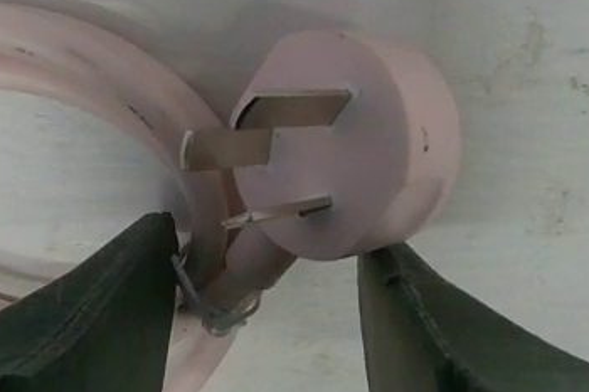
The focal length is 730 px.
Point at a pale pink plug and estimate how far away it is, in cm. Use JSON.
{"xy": [347, 147], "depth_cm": 11.9}
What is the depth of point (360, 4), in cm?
12.5
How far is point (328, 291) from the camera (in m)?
0.17
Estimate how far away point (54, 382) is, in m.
0.07
